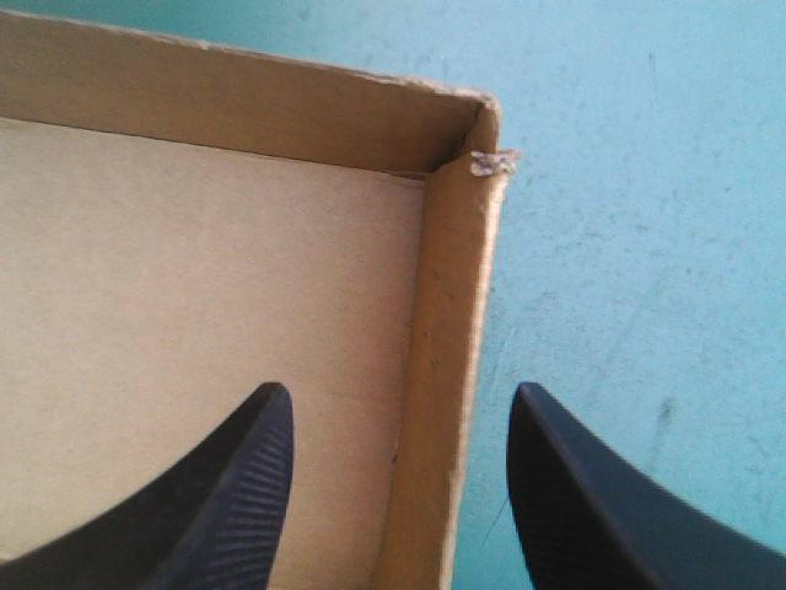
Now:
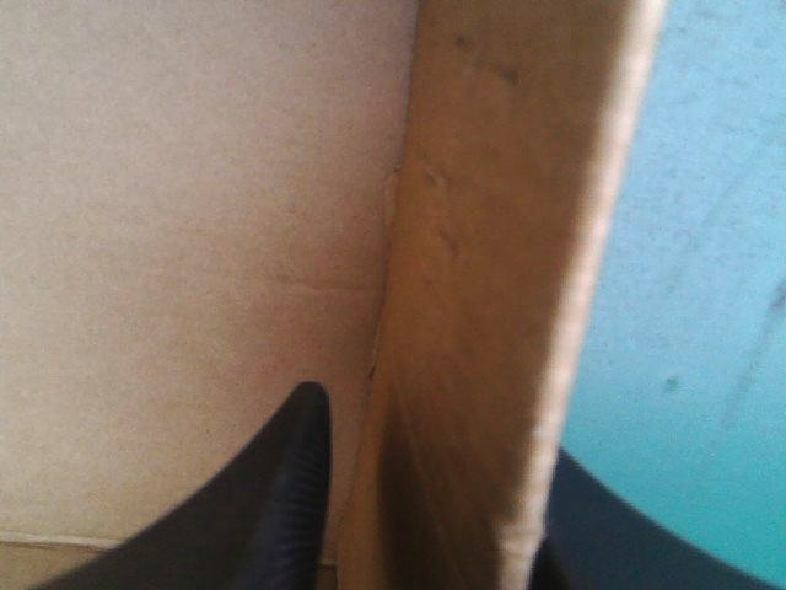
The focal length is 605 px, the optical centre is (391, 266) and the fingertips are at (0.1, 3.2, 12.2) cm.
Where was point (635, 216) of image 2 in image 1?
[561, 355]
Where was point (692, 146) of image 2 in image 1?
[593, 312]
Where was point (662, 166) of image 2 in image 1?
[575, 324]
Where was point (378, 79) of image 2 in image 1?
[399, 273]
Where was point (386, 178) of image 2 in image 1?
[403, 331]
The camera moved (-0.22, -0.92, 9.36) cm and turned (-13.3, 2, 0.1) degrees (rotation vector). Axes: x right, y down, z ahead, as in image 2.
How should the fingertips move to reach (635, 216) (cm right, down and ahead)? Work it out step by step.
Same point in image 1: (561, 355)
Lens distortion: small
Corrected for the turn = (561, 355) rotated by (13.3, -2, -0.1) degrees = (537, 213)
Parallax in x = 537 − 635 = -98 px
Pixels from centre = 537 − 391 = 146 px
Depth = (focal length × move right − pixels from centre × move ahead) ÷ parallax = (605 × (-0.22) − 146 × 9.36) ÷ (-98) = (-133.1 − 1366.56) ÷ (-98) = -1499.66 ÷ (-98) = 15.3 cm
Right of the camera = (x − centre x) × depth ÷ focal length = (635 − 391) × 15.3 ÷ 605 = 6.2 cm
Down from the camera = (y − centre y) × depth ÷ focal length = (216 − 266) × 15.3 ÷ 605 = -1.3 cm
From the fingertips = (right, down, depth) − fingertips = (6.2, -1.3, 15.3) − (0.1, 3.2, 12.2) = (6.1, -4.5, 3.1) cm
Between the fingers? no
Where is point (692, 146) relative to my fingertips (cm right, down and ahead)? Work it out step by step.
Same point in image 1: (593, 312)
Lens distortion: small
Corrected for the turn = (593, 312) rotated by (13.3, -2, -0.1) degrees = (571, 171)
Parallax in x = 571 − 692 = -121 px
Pixels from centre = 571 − 391 = 180 px
Depth = (focal length × move right − pixels from centre × move ahead) ÷ parallax = (605 × (-0.22) − 180 × 9.36) ÷ (-121) = (-133.1 − 1684.8) ÷ (-121) = -1817.9 ÷ (-121) = 15.0 cm
Right of the camera = (x − centre x) × depth ÷ focal length = (692 − 391) × 15.0 ÷ 605 = 7.5 cm
Down from the camera = (y − centre y) × depth ÷ focal length = (146 − 266) × 15.0 ÷ 605 = -3.0 cm
From the fingertips = (right, down, depth) − fingertips = (7.5, -3.0, 15.0) − (0.1, 3.2, 12.2) = (7.4, -6.2, 2.8) cm
Between the fingers? no
